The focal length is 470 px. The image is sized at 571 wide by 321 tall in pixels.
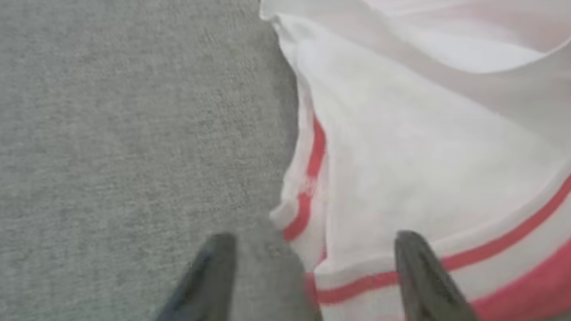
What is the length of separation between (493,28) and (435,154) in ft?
0.196

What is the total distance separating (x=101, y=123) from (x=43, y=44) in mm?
40

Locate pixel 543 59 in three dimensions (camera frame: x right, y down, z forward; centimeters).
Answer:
(7.8, -3.1, 13.8)

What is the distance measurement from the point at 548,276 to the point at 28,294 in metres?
0.134

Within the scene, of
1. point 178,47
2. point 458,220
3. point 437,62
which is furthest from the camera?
point 178,47

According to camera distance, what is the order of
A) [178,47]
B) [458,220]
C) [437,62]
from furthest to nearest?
[178,47], [437,62], [458,220]

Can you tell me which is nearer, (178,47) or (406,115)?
(406,115)

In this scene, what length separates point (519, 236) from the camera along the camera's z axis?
123mm

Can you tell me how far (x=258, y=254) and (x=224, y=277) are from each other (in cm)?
3.4

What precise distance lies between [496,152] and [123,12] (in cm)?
13.4

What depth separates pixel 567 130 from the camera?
0.469ft

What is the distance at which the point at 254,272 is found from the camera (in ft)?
0.395

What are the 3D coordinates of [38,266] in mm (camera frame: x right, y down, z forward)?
(-61, 26, 115)

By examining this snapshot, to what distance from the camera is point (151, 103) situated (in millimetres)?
148

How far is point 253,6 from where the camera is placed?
18.1 cm

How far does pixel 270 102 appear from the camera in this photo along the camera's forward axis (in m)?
0.153

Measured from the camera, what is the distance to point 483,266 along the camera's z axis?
117 mm

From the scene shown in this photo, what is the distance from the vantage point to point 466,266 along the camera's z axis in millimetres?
116

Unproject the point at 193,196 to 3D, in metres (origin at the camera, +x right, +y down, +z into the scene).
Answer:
(-0.025, 0.010, 0.131)

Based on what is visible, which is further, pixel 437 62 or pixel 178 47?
pixel 178 47

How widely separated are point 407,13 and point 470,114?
4.9 centimetres

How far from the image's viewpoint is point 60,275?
114mm

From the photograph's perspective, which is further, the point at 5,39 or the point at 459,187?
the point at 5,39
